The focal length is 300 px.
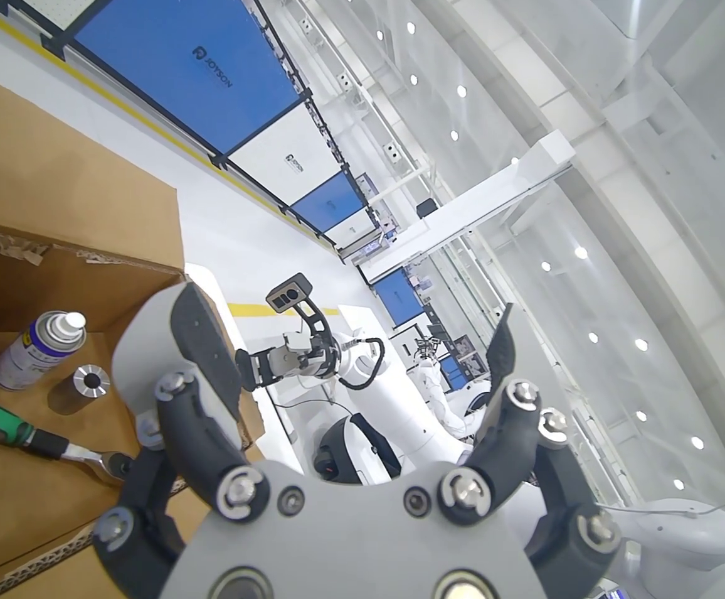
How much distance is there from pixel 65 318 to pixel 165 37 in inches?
99.98

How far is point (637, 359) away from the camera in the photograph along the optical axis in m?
5.471

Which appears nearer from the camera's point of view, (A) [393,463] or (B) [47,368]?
(B) [47,368]

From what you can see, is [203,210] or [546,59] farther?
[546,59]

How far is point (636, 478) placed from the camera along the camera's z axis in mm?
5735

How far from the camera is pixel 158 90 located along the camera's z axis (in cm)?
205.6

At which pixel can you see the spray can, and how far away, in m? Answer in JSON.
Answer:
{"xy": [41, 351], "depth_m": 0.239}

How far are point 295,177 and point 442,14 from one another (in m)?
4.889

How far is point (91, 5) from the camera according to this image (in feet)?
4.663

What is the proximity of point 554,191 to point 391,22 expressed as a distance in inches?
201.28

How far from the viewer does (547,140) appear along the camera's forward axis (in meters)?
4.723

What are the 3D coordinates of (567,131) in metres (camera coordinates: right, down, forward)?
(3.292, -2.699, 4.638)

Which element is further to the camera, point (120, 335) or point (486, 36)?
point (486, 36)

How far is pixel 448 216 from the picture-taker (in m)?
6.085

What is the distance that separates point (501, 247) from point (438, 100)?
372.4 cm

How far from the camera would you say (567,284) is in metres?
6.370

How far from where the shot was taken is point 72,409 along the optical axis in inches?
12.04

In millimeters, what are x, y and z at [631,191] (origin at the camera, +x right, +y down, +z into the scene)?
(4151, -1657, 4426)
